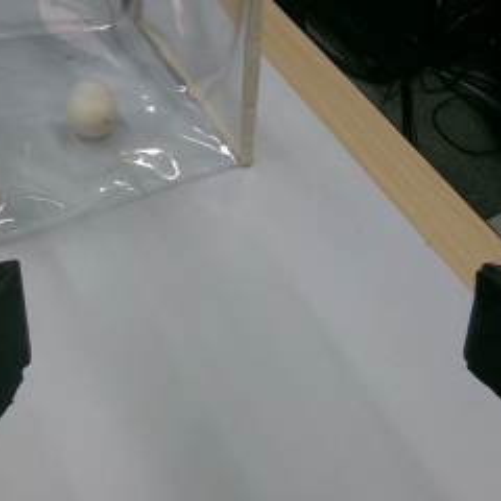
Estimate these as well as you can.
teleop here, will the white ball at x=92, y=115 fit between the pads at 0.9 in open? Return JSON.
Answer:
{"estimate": false}
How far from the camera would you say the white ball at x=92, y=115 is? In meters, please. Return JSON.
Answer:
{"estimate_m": 0.354}
